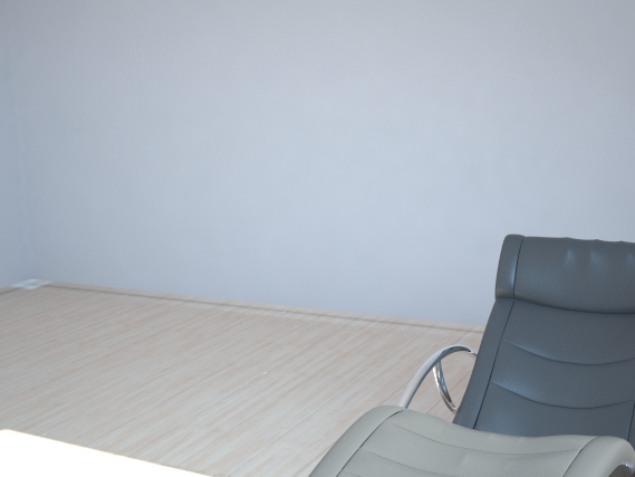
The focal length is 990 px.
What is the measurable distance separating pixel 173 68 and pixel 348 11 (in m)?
1.32

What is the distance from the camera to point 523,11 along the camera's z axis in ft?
17.8

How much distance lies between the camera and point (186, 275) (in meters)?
6.81

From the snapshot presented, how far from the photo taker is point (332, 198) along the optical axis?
620 centimetres

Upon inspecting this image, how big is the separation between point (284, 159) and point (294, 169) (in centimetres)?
9

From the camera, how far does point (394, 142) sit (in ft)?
19.5

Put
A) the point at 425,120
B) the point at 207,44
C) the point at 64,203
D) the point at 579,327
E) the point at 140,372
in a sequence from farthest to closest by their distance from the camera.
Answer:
the point at 64,203 > the point at 207,44 > the point at 425,120 > the point at 140,372 > the point at 579,327

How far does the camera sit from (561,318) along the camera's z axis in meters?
3.68

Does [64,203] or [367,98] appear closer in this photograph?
[367,98]

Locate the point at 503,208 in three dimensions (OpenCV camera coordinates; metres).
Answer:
(1.08, -0.18, 5.69)

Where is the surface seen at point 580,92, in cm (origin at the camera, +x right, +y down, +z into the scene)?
(145, -81, 537)

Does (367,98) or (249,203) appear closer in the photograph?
(367,98)

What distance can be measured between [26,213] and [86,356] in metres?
2.05

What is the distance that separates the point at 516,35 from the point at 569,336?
2.41 m

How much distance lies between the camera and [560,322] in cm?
367

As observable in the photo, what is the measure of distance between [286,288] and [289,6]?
1785mm

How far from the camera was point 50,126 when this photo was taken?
7.11 metres

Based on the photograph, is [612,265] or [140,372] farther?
[140,372]

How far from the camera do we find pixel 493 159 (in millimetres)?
5668

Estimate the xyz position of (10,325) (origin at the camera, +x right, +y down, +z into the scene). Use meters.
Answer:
(-1.91, 0.55, 6.37)

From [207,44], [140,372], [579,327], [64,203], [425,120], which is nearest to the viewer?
[579,327]

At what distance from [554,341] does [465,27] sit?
2.55 metres

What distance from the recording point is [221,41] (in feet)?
20.9
